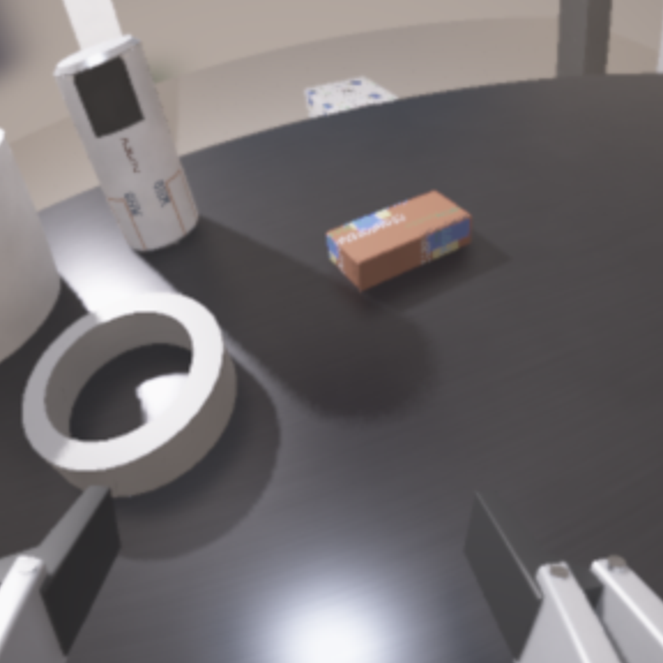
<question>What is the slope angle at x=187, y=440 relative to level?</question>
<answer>roughly 89°</answer>
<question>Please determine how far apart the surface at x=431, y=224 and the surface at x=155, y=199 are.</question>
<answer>roughly 16.2 centimetres</answer>
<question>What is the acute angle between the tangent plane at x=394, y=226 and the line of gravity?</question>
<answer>roughly 90°</answer>
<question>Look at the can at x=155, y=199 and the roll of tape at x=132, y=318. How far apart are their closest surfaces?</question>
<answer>roughly 7.0 centimetres</answer>
